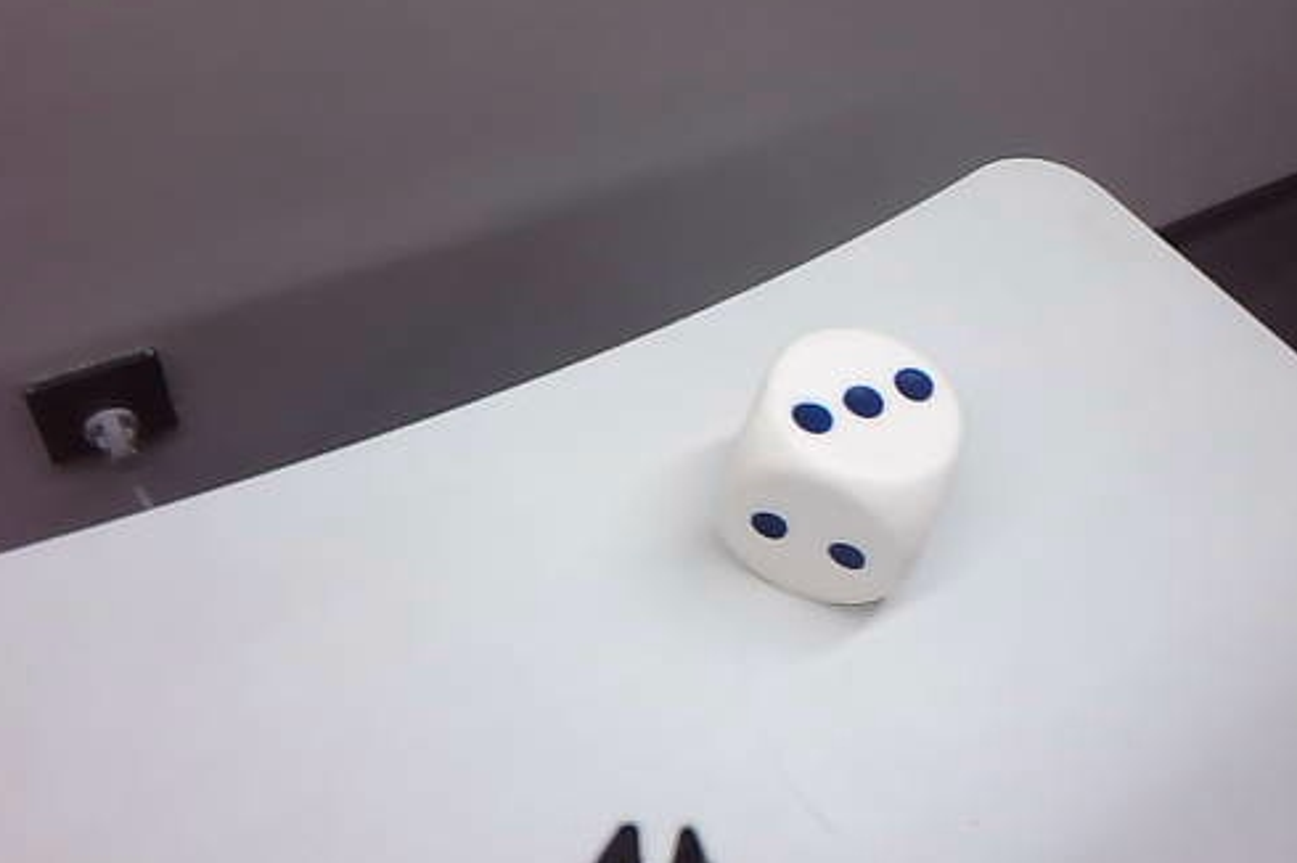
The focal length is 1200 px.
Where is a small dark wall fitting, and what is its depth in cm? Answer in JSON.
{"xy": [99, 398], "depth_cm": 85.6}
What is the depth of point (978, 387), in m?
0.593
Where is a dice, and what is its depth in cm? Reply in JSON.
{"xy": [845, 464], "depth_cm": 43.8}
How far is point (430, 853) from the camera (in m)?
0.404
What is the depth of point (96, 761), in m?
0.405
